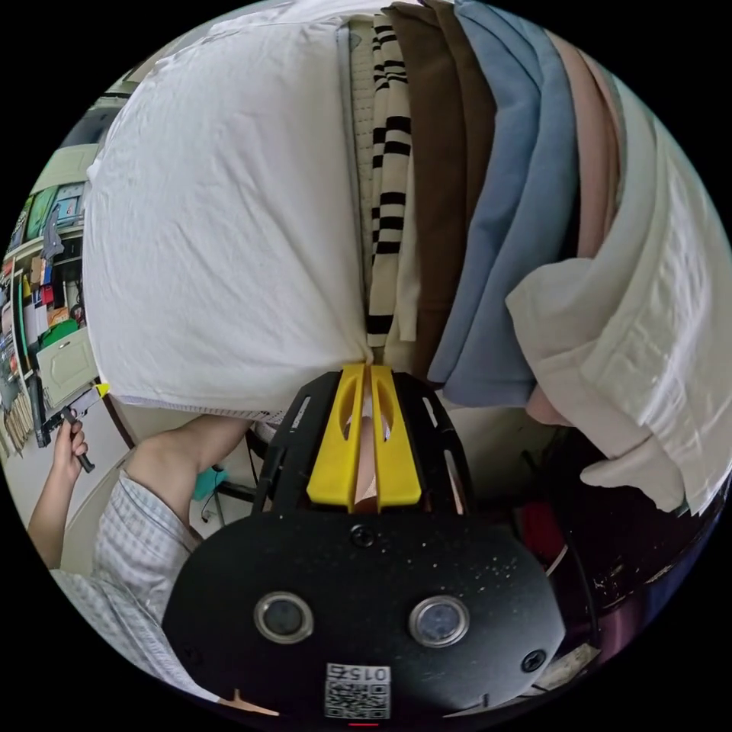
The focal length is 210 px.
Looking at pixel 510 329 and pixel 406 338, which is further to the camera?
pixel 406 338

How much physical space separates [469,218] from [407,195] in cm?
6.4

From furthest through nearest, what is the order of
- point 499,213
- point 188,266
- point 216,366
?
point 216,366 > point 188,266 > point 499,213

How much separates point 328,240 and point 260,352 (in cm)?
12.0

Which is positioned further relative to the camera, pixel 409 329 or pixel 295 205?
pixel 409 329

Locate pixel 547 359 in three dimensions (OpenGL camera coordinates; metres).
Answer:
(0.091, 0.006, -0.085)

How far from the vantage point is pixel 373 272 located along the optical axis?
182mm

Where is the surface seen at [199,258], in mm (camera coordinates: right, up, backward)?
(-154, 104, -145)

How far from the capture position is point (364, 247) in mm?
181

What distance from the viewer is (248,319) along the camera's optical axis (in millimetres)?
179

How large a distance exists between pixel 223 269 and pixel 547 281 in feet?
0.778

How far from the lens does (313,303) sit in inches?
6.76

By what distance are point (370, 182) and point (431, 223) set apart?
79mm

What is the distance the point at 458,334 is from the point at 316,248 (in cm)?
13.0

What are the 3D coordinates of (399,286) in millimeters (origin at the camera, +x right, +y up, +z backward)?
(28, 74, -175)

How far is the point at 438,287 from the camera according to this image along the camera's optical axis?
155 mm

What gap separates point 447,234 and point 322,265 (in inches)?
3.91

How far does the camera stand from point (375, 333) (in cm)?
20.2

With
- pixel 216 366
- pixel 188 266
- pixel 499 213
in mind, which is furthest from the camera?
pixel 216 366

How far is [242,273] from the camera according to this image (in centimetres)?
15.8

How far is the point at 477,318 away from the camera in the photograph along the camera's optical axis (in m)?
0.134

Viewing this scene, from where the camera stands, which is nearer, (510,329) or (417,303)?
(510,329)

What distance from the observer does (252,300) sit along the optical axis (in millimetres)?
170
